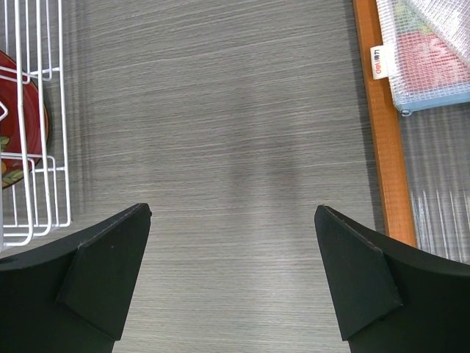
[INFO] the plate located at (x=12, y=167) lateral position vs fingertips (cm; count right as positive): -24.9
[INFO] the plate depth along approach from the jaw tips (cm): 12.9
